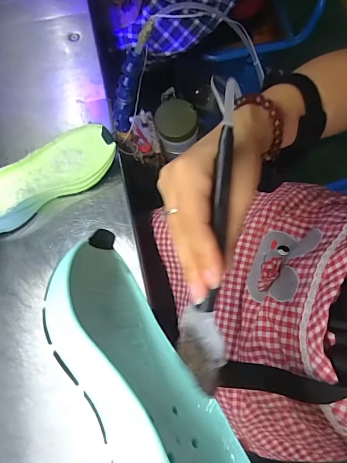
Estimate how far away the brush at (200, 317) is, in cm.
23.3
